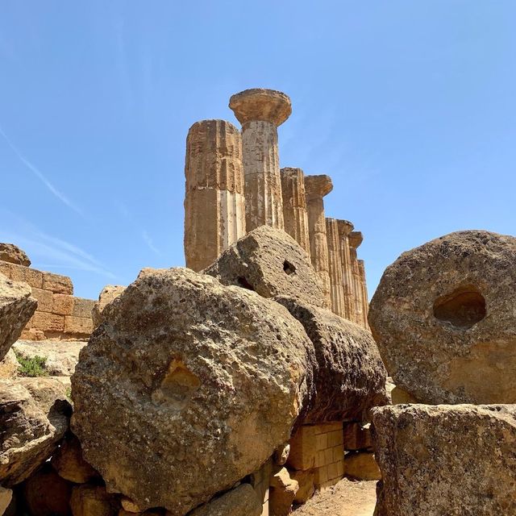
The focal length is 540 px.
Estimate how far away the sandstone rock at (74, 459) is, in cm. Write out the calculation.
Edge pixels: (65, 437), (90, 480)
Physical span ≈ 28.7 cm
Span in pixels = √((90 − 65)² + (480 − 437)²) = 50 px
Distance = focal length × physical span ÷ span in pixels = 540 × 28.7 ÷ 50 = 310.0 cm
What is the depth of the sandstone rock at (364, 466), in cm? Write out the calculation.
Edge pixels: (344, 467), (379, 467)
Physical span ≈ 33.7 cm
Span in pixels = 379 − 344 = 35 px
Distance = focal length × physical span ÷ span in pixels = 540 × 33.7 ÷ 35 = 519.9 cm
